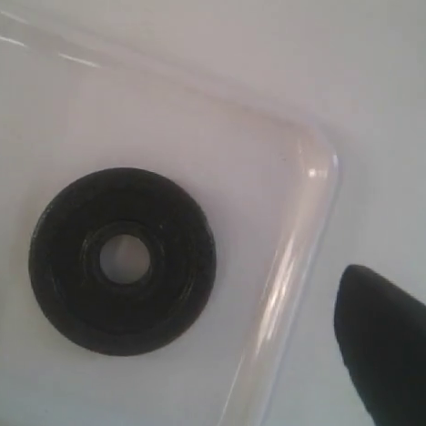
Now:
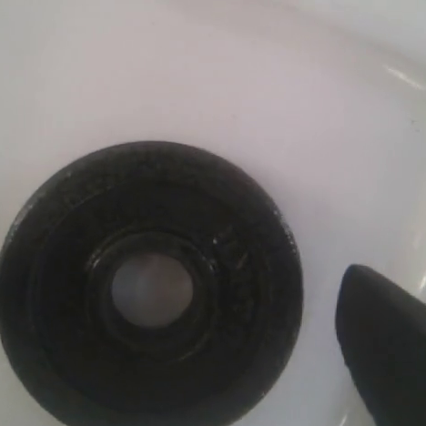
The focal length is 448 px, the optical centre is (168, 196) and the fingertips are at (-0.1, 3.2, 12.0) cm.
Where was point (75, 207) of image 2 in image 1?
[77, 207]
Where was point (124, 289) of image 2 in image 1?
[107, 257]
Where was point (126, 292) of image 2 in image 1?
[109, 259]
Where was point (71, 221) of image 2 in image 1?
[78, 216]
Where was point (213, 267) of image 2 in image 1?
[161, 242]
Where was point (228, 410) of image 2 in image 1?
[171, 330]
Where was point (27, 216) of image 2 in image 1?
[49, 212]
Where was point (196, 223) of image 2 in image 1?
[152, 218]
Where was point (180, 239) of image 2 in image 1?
[140, 225]
